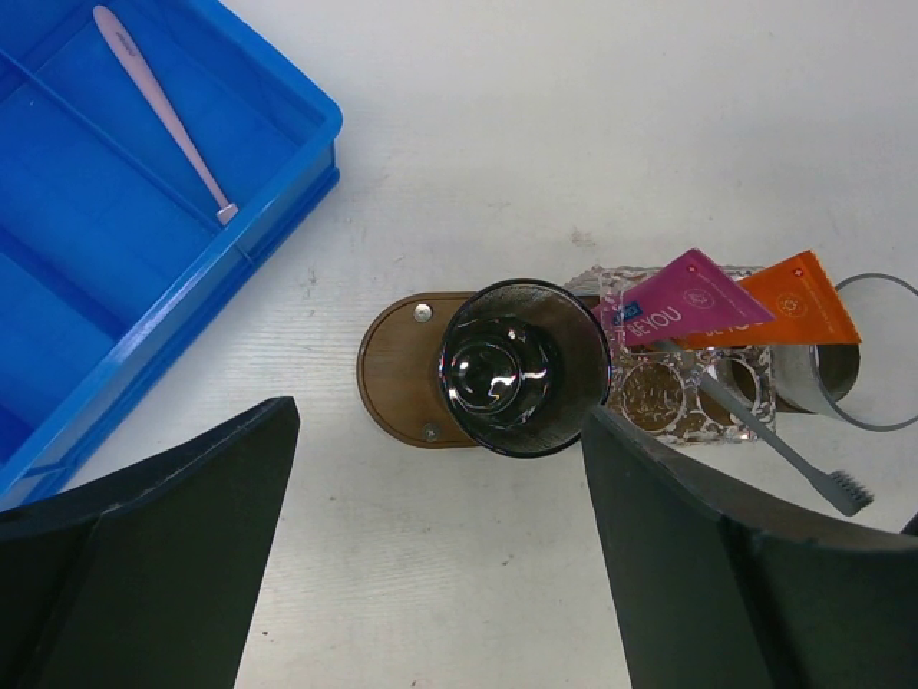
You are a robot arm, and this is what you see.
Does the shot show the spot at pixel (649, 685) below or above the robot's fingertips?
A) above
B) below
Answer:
B
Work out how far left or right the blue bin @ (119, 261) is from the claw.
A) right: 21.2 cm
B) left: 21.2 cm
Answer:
B
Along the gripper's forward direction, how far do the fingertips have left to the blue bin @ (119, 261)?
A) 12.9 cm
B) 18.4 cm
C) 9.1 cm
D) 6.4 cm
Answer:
B
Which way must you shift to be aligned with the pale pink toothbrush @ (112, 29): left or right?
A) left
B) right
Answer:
A
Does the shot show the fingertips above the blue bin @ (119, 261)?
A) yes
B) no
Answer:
B
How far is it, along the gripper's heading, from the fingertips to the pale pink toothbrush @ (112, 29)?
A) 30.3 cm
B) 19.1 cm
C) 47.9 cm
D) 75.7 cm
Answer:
A
